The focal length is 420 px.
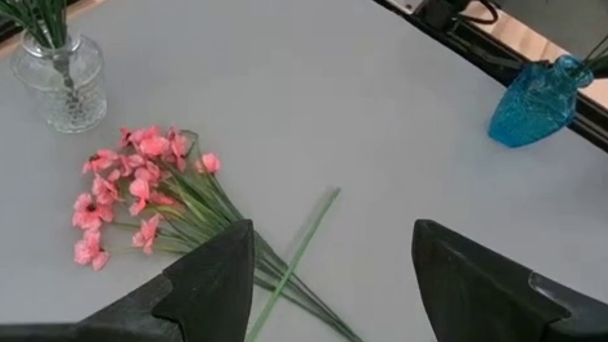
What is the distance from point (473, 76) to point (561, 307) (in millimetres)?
607

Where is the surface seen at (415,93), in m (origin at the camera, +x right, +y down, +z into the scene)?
(0.150, -0.105, 0.563)

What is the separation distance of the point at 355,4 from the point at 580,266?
1.506ft

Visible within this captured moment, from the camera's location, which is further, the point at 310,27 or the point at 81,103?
the point at 310,27

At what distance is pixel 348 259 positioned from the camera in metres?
0.423

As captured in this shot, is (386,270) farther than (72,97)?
Yes

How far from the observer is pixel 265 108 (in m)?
0.489

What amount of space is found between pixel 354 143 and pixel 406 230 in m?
0.118

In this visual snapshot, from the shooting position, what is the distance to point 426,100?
0.562 m

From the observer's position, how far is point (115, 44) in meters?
0.481

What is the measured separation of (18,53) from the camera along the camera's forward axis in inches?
13.95

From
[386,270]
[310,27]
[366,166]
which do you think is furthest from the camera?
[310,27]

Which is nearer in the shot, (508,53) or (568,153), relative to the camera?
(568,153)

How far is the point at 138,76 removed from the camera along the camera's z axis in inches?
18.35

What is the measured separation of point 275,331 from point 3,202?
0.887ft

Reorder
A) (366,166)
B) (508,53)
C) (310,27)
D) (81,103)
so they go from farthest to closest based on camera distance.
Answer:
(508,53) > (310,27) > (366,166) > (81,103)

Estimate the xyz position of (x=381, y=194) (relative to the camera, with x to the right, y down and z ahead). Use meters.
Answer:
(0.086, 0.027, 0.470)

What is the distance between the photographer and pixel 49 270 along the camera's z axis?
34.8 centimetres

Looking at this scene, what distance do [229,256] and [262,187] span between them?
0.356 meters

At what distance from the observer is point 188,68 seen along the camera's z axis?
489mm

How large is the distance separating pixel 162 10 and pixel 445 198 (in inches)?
16.60

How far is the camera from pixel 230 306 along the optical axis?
3.20 inches

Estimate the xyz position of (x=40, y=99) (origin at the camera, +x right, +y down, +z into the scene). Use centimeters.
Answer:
(-24.3, -6.6, 37.5)
